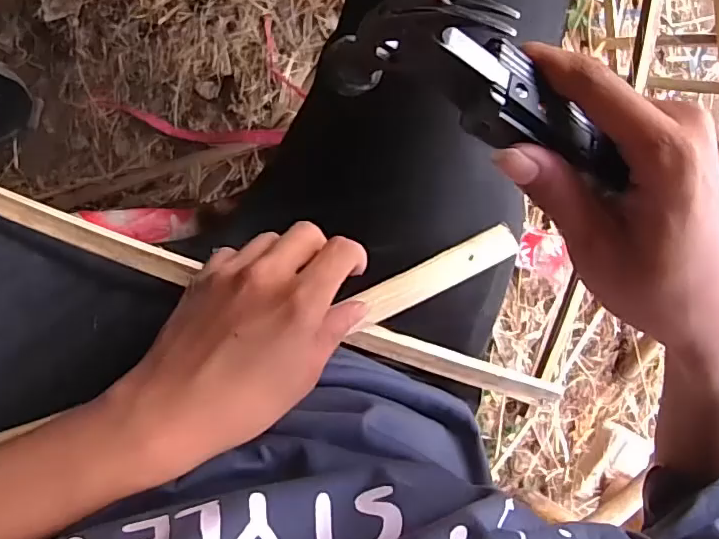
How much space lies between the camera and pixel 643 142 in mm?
192

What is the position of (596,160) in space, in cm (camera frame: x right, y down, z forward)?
(9.4, -3.9, 22.5)

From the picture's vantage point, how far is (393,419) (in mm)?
360

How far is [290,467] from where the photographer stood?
31.1 centimetres

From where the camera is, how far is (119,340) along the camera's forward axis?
38.7cm

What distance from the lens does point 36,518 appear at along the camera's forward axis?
0.253 m

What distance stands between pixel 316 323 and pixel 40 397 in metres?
0.200

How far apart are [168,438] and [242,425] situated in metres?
0.037

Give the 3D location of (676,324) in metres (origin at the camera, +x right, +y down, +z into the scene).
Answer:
(0.127, 0.025, 0.222)

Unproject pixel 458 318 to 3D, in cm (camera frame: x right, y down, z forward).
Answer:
(6.7, 3.4, 41.2)

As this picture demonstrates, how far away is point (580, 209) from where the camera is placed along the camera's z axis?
216mm

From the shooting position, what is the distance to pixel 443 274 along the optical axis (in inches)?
14.27

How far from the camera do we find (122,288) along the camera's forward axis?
402 mm

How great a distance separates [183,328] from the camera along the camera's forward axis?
0.291 m
